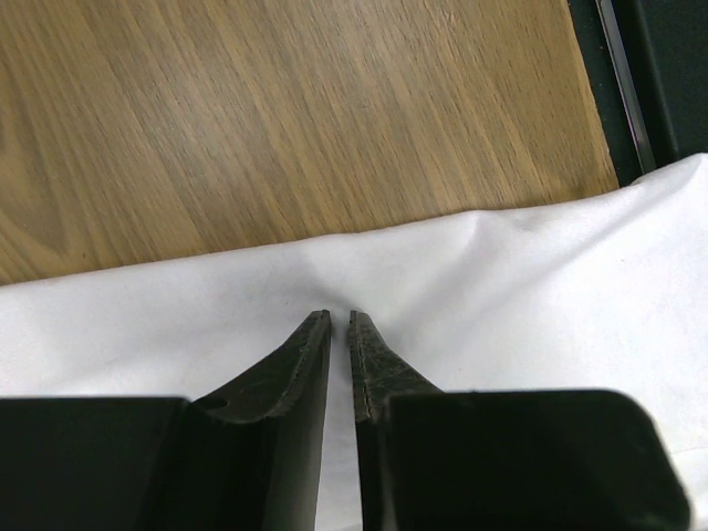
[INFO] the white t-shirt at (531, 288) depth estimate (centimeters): 15.1
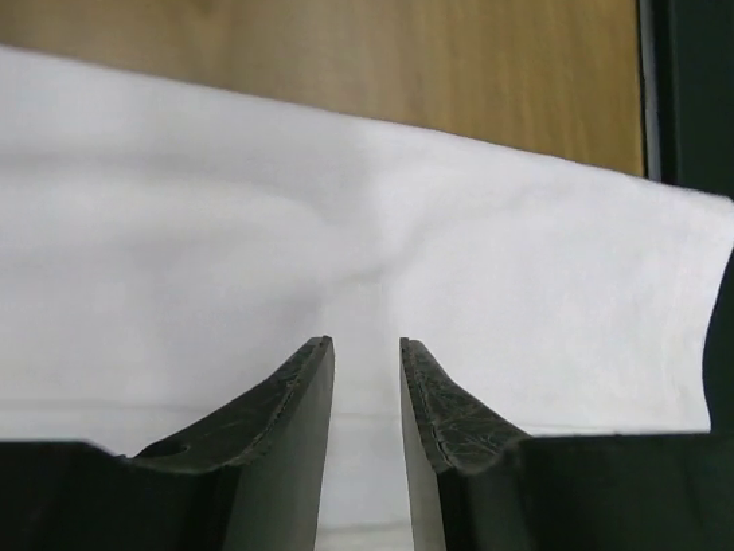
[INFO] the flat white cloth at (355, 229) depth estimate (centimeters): 20.5
